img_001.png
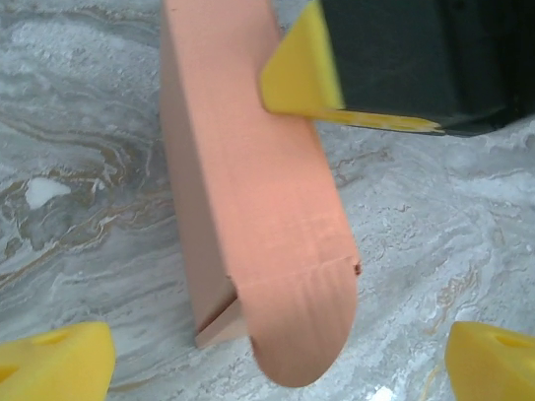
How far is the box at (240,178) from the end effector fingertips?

roughly 5.7 centimeters

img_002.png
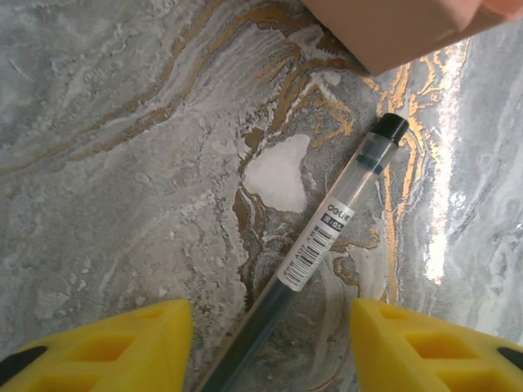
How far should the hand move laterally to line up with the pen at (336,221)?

right by 1.7 centimeters

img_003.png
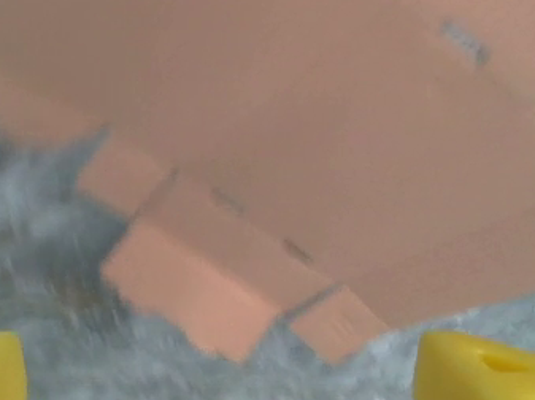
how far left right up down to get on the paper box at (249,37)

right by 1.1 centimeters; up by 0.8 centimeters

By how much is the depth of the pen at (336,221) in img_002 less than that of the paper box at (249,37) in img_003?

13.5 centimeters

